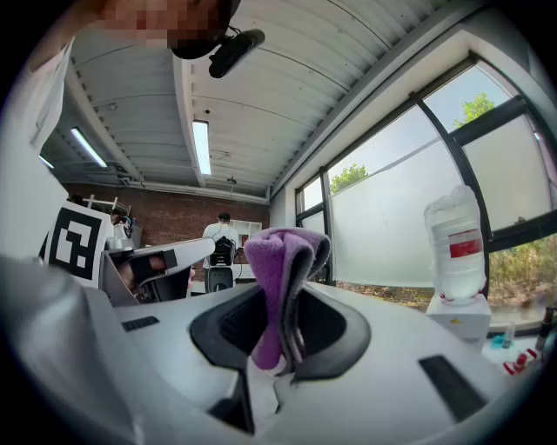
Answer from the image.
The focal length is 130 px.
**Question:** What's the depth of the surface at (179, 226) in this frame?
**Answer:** 109.2 in

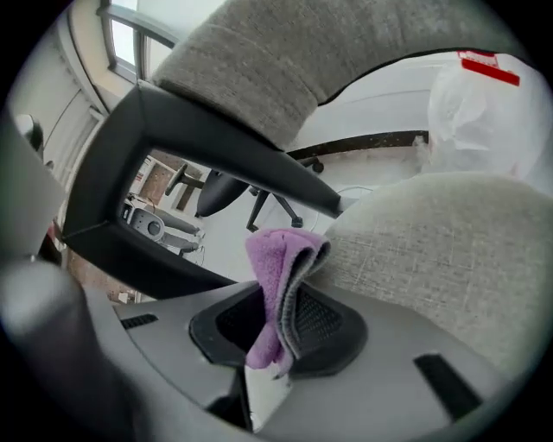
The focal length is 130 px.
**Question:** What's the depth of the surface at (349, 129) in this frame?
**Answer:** 21.8 in

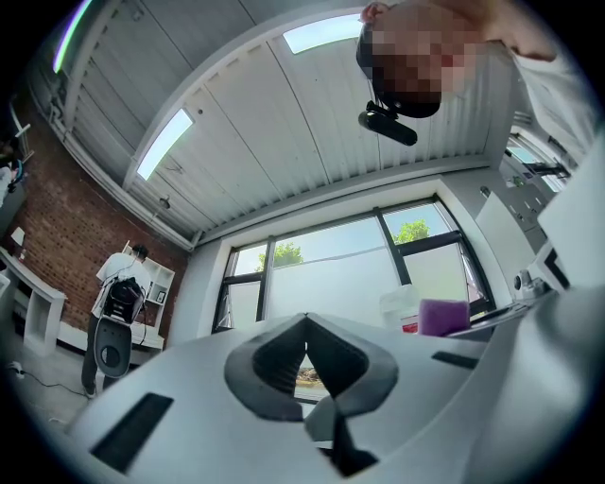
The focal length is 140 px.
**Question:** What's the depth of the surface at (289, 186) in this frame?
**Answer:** 75.3 in

